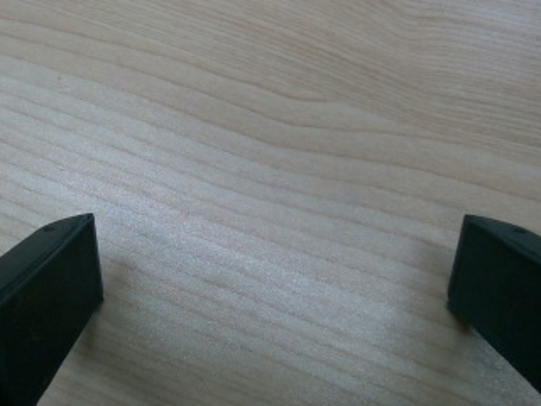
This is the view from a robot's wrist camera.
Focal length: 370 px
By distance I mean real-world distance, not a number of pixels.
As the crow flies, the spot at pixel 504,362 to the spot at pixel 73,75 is 6.1 in.
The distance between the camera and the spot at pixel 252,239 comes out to 4.2 in.
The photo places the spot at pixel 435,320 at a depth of 4.0 in.
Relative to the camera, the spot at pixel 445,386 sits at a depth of 3.8 in.
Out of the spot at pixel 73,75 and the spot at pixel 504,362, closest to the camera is the spot at pixel 504,362.
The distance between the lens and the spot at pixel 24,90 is 4.6 in.
